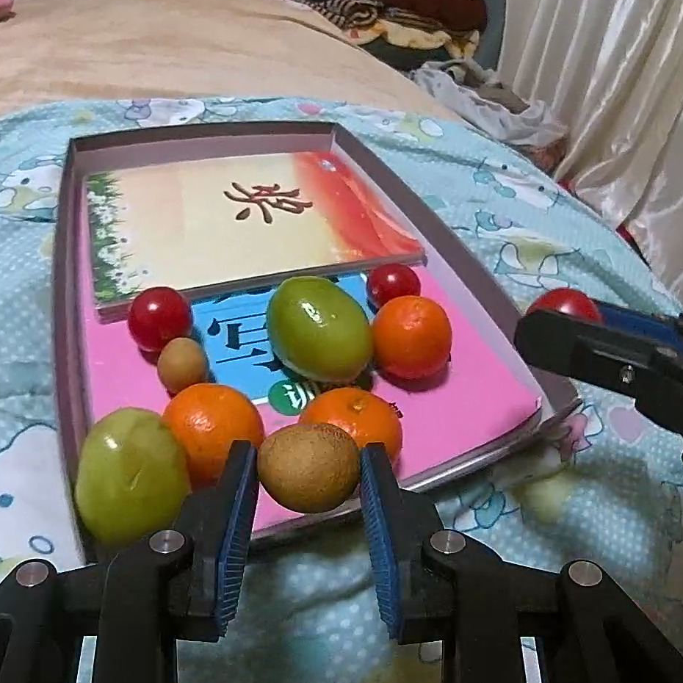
<question>If a depth image from this camera shows near things brighter, would the brown fruit at (x=307, y=464) appear brighter than the red cherry tomato at (x=160, y=315)?</question>
<answer>yes</answer>
<question>If a caption for this image read 'the brown fruit at (x=307, y=464) is on the left, the red cherry tomato at (x=160, y=315) is on the right', would the caption contain an error?</question>
<answer>yes</answer>
<question>Which direction, right or left in the image, do you nudge the brown fruit at (x=307, y=464) to move it farther from the red cherry tomato at (x=160, y=315)?</question>
<answer>right</answer>
<question>Suppose the brown fruit at (x=307, y=464) and the red cherry tomato at (x=160, y=315) were shifted, keeping their distances from the camera, so it looked straight through both. Which would be at the back, the brown fruit at (x=307, y=464) or the red cherry tomato at (x=160, y=315)?</question>
<answer>the red cherry tomato</answer>
